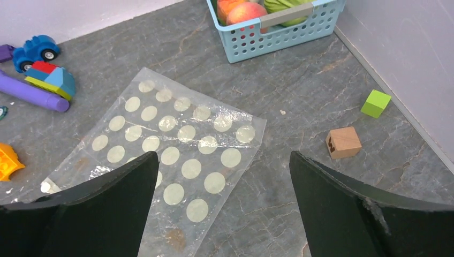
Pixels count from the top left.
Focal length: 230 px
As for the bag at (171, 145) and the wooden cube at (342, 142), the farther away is the bag.
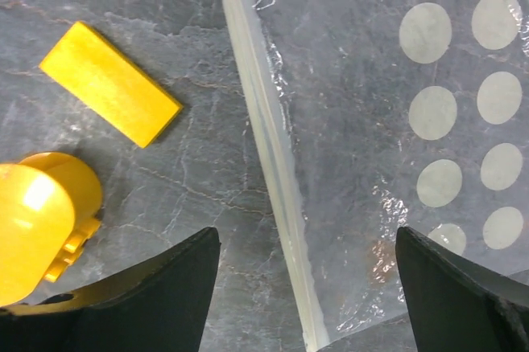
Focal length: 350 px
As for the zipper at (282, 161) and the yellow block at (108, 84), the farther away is the zipper.
